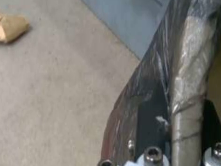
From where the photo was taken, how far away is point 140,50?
60.6cm

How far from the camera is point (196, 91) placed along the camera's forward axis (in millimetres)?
87

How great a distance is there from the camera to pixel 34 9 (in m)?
0.817

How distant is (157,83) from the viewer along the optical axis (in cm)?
13.4

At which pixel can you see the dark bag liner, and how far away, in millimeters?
(198, 42), 92 millimeters

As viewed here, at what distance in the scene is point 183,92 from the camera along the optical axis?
88 millimetres

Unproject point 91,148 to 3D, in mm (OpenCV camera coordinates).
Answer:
(-40, 107, 496)

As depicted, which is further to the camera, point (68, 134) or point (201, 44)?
point (68, 134)

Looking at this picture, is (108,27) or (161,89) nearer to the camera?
(161,89)

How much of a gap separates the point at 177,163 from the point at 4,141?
0.514 meters

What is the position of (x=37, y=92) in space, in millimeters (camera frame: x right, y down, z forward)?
(-182, 19, 603)

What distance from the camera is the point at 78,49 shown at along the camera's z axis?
684 mm

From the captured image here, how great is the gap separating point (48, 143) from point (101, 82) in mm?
174

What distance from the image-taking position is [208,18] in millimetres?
94

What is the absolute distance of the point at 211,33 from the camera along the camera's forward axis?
0.308 feet

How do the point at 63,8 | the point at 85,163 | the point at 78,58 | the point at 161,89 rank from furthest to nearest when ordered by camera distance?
1. the point at 63,8
2. the point at 78,58
3. the point at 85,163
4. the point at 161,89

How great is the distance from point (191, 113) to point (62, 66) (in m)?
0.586

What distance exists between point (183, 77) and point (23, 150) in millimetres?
482
